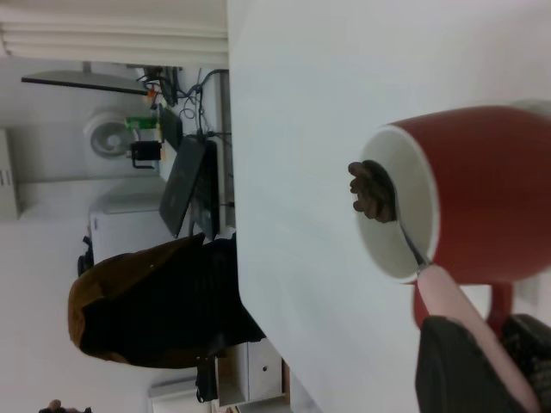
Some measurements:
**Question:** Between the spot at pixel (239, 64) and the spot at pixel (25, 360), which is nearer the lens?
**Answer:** the spot at pixel (239, 64)

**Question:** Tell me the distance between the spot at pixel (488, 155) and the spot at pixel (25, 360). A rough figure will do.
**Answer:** around 322 cm

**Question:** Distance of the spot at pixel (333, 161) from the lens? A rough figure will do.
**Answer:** around 51 cm

